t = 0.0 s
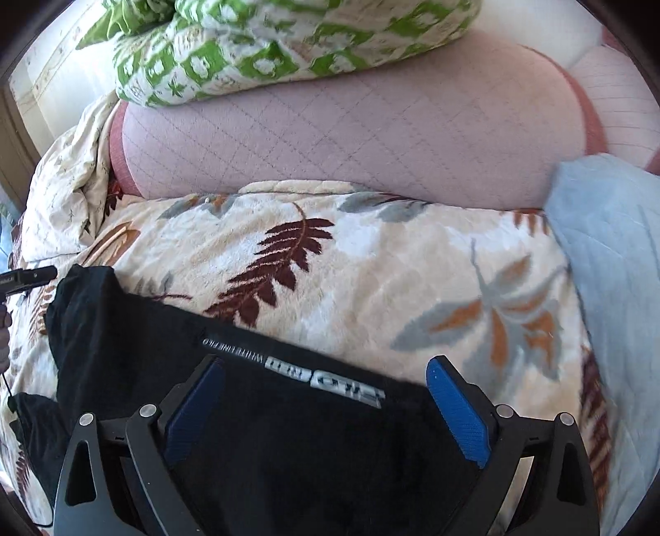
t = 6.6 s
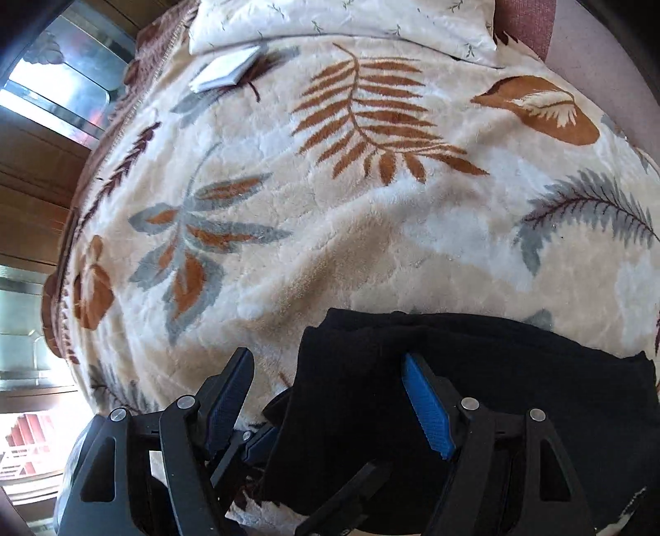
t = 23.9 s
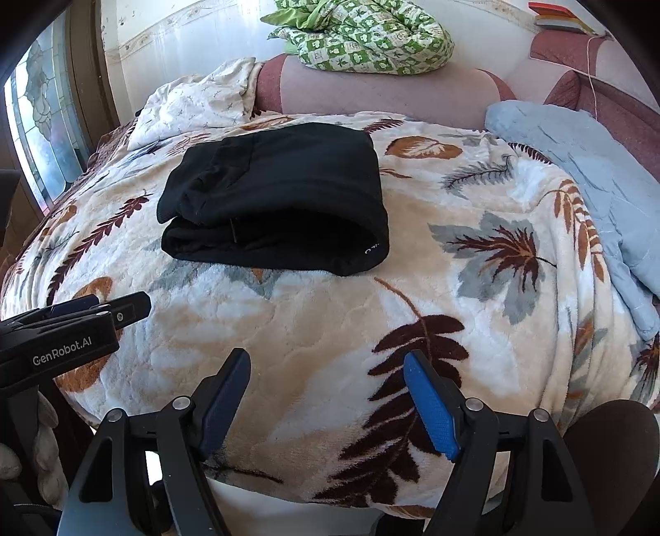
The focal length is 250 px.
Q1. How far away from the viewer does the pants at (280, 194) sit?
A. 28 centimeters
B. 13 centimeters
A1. B.

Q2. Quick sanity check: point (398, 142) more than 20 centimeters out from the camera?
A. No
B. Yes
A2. B.

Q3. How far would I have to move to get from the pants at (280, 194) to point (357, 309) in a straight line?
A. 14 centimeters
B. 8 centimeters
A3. B.

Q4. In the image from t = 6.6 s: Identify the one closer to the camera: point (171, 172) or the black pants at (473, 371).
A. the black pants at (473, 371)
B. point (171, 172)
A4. A.

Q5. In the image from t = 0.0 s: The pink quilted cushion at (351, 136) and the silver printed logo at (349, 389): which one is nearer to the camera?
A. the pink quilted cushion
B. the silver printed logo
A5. B.

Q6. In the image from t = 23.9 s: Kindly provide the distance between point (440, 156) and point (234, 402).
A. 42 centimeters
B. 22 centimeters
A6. A.

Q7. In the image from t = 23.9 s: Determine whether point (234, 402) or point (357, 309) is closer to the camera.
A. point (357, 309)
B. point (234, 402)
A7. B.

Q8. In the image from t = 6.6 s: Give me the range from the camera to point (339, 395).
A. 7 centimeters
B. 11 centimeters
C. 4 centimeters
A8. B.

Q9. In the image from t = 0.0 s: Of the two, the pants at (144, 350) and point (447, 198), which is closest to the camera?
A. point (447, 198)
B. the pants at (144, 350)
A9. B.

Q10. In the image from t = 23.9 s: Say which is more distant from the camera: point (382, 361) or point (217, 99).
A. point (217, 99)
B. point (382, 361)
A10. A.

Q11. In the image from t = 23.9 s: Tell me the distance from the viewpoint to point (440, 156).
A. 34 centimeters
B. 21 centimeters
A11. A.

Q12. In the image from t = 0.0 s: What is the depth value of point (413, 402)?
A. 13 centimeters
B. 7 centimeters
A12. A.

